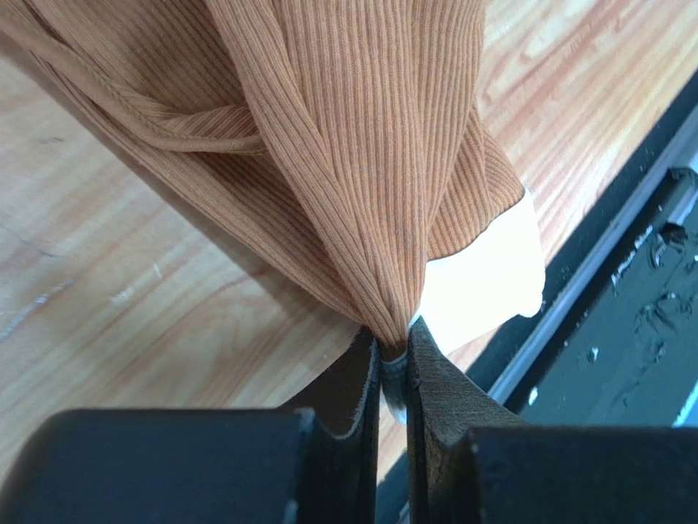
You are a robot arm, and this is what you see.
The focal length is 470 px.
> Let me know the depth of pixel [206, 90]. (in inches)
4.5 inches
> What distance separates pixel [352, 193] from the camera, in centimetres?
10.9 centimetres
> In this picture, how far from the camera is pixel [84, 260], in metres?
0.116 metres
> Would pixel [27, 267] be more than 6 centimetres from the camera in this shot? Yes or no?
yes
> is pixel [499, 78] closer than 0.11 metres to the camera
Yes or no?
no
